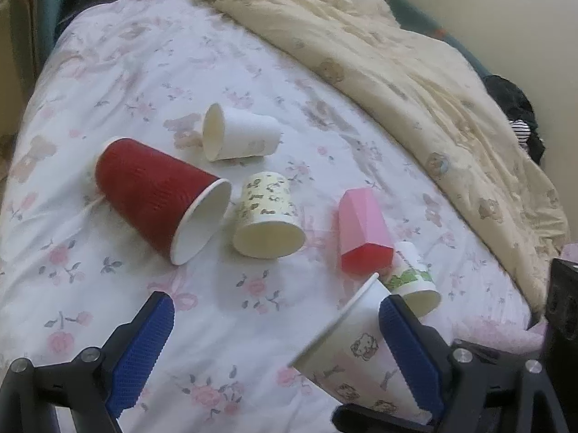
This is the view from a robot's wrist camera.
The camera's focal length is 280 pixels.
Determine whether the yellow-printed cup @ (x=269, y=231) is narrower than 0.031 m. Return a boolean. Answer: False
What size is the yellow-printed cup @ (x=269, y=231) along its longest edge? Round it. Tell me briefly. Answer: That's around 0.09 m.
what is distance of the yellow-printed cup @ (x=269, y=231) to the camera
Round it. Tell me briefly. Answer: Estimated at 0.26 m.
